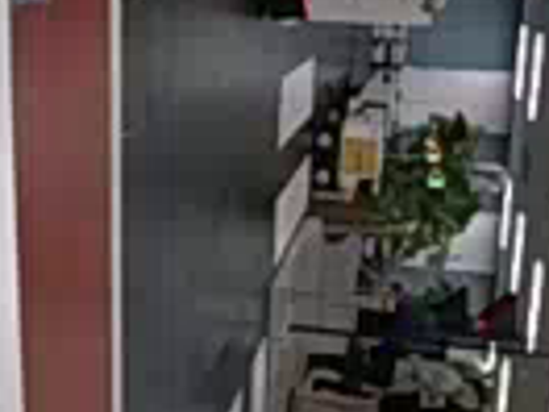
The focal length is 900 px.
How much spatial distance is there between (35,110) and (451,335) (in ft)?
16.08

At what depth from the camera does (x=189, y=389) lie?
4.20 meters

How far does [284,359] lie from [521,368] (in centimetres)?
183.0

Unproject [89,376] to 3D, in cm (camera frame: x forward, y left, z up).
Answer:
(304.7, 62.5, -57.4)

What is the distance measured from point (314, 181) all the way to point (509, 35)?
1.88 metres

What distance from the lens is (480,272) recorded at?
7.07 metres

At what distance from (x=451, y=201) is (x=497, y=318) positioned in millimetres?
949

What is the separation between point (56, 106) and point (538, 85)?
16.469 feet

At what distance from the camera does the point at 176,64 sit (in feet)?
11.86

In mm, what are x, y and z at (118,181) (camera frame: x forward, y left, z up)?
(3084, 535, 87)

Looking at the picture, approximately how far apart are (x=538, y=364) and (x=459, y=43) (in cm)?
253.1

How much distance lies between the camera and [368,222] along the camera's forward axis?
6.95m

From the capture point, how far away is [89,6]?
110.07 inches

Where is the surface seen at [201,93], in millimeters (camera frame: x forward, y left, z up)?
(4024, 327, 504)

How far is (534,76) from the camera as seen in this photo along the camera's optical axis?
269.93 inches

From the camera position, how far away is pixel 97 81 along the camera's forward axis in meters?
2.91

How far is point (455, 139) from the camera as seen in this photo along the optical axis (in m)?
6.87

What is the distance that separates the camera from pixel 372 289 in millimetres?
7016
